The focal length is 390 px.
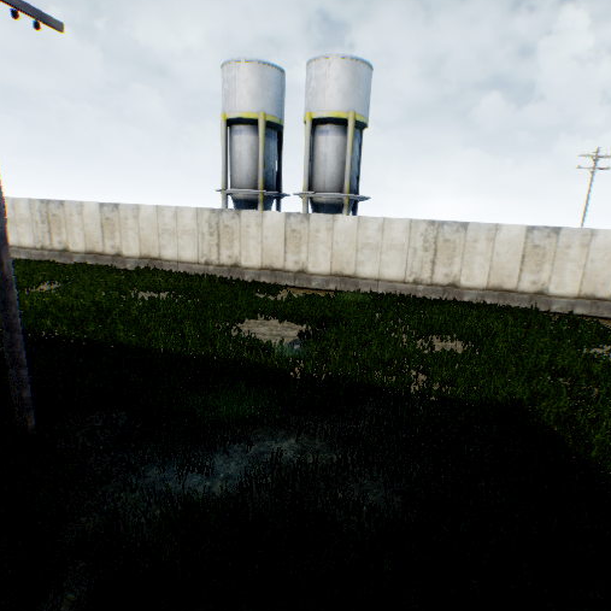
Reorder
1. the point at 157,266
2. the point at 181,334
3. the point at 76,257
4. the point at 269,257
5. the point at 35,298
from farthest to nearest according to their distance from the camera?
the point at 76,257 → the point at 157,266 → the point at 269,257 → the point at 35,298 → the point at 181,334

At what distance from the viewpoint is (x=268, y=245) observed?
1990 centimetres

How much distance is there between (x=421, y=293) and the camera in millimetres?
18022

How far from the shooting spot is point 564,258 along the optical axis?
629 inches

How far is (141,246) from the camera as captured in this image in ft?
72.7

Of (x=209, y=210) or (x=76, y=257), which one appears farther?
(x=76, y=257)

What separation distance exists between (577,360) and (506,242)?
8.90 m

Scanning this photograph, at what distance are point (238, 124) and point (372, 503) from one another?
1016 inches

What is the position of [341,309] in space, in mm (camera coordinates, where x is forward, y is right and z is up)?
(13589, 1283, -130)

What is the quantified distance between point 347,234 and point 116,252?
44.3ft

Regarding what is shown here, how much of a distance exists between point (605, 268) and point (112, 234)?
2459cm

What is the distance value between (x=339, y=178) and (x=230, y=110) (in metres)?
8.14

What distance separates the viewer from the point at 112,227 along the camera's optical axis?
22.5 meters

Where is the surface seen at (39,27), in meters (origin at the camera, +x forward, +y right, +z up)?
(5.24, -3.39, 3.55)

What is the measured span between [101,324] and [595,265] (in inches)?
734

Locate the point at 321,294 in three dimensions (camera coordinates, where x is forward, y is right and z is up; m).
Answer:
(18.80, 0.77, 0.52)

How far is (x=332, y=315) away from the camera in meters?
13.5

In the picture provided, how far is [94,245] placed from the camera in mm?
23100

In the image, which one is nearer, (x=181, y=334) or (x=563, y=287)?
(x=181, y=334)

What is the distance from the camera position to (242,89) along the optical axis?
2453cm

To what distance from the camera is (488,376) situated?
8.30m

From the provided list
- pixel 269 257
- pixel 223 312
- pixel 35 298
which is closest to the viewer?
pixel 223 312

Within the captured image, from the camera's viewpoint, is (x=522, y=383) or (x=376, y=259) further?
(x=376, y=259)
